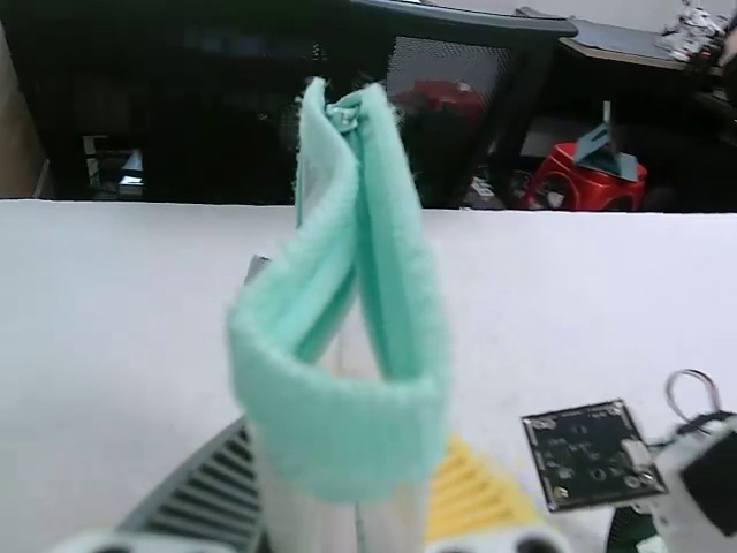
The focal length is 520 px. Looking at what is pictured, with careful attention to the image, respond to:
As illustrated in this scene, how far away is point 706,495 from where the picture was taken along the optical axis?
192mm

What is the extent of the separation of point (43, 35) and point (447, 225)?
122.6 cm

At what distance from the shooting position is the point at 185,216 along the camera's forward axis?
0.47m

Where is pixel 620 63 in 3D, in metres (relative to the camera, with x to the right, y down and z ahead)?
(0.920, -0.773, 1.914)

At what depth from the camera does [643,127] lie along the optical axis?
1929 millimetres

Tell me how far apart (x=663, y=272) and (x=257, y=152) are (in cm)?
45.8

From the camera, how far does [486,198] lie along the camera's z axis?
2.20 m

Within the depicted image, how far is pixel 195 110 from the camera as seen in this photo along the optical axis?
22.34 inches

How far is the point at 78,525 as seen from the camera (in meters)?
0.24

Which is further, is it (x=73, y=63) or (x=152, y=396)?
(x=73, y=63)

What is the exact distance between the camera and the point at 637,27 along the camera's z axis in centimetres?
217.0

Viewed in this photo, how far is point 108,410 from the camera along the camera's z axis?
0.30m

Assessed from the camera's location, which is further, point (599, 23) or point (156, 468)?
point (599, 23)

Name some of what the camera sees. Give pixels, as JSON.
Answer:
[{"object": "pouch", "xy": [347, 347]}]

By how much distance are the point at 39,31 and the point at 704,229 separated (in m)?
1.42

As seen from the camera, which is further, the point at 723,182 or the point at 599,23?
the point at 599,23

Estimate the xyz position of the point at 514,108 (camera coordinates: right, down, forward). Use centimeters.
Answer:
(17.4, -19.9, 62.7)

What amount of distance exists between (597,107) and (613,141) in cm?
43.9
